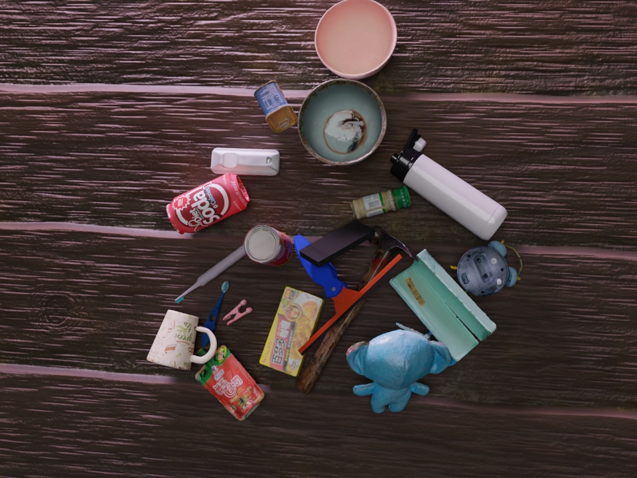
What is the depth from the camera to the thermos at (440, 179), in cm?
111.0
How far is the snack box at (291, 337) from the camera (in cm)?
113.4
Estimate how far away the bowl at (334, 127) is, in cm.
112.2
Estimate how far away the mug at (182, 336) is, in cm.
112.8
